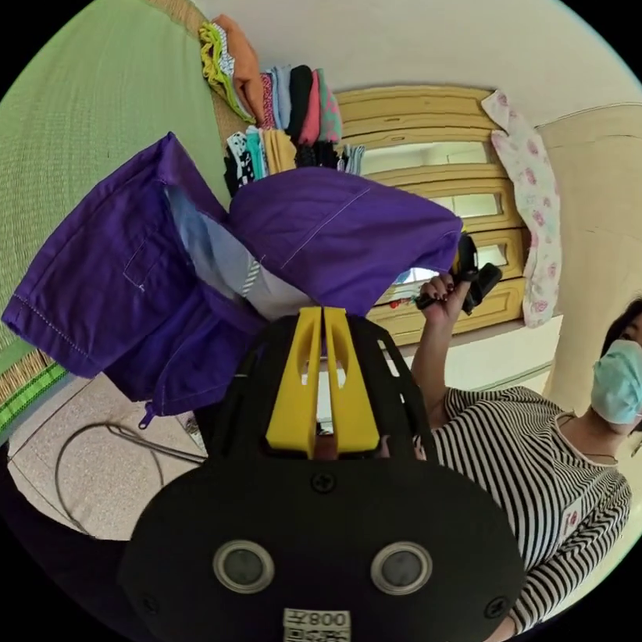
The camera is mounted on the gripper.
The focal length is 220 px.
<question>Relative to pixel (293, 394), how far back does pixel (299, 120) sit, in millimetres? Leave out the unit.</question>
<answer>597</answer>
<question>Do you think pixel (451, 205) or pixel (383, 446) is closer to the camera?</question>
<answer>pixel (383, 446)</answer>
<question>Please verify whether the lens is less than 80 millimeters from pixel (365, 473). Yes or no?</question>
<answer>Yes.</answer>
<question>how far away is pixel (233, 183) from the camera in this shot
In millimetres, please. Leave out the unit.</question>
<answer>442</answer>
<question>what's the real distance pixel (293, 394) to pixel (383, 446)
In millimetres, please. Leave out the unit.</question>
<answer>36</answer>
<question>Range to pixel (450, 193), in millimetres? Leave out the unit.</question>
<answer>1015</answer>
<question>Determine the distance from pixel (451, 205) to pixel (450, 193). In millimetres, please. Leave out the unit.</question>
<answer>73</answer>
